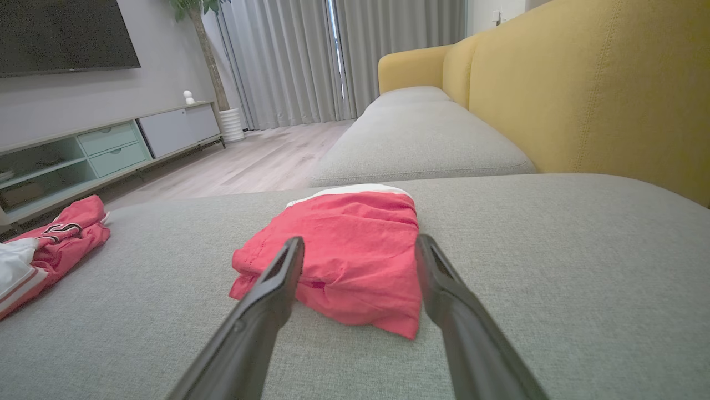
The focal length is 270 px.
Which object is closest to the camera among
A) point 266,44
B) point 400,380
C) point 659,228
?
point 400,380

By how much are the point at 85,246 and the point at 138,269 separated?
0.12 m

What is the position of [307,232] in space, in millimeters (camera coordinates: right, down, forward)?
(-46, 10, 262)

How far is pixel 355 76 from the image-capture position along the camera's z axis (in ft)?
11.10

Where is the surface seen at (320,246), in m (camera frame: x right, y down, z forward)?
(-0.031, 0.022, 0.247)

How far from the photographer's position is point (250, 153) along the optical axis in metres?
2.60

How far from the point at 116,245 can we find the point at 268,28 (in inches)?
150.40

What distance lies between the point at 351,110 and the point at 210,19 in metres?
2.00

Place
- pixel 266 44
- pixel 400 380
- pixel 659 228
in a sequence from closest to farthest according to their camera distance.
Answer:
1. pixel 400 380
2. pixel 659 228
3. pixel 266 44

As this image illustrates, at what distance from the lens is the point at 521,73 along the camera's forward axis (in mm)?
743

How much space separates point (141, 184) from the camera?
214.0cm

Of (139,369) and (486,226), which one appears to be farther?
(486,226)

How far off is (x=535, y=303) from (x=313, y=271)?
174 mm

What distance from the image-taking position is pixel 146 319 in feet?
0.83

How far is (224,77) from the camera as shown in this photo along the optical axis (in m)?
3.43

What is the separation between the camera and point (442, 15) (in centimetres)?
295.2

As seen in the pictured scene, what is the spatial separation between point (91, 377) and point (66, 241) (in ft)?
0.82

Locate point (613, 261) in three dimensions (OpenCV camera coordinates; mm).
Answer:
(231, 36, 237)

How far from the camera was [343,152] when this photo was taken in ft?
2.52

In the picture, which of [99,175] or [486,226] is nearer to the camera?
[486,226]

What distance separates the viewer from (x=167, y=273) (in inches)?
12.11

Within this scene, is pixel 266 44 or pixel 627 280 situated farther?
pixel 266 44

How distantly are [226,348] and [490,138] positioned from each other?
81.8 centimetres
